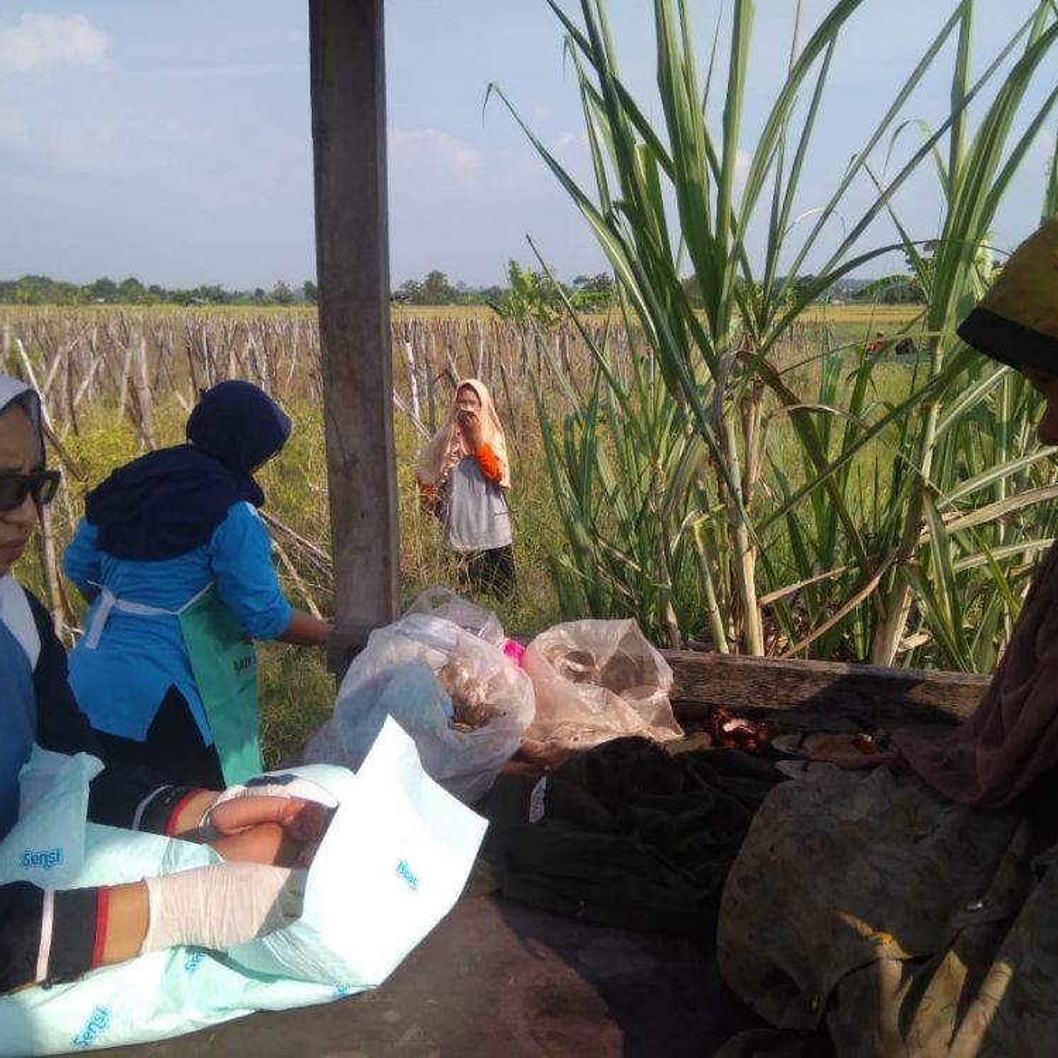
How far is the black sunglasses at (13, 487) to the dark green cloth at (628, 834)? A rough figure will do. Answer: 1.0 meters
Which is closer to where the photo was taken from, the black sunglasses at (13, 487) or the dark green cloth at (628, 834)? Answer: the black sunglasses
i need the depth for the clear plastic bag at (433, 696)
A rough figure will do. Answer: 2.1 meters
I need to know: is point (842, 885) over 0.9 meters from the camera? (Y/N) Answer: Y
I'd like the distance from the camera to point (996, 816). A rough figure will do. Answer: 1.5 meters
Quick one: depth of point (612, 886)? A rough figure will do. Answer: 1.8 meters
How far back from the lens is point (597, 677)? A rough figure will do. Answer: 2.3 meters
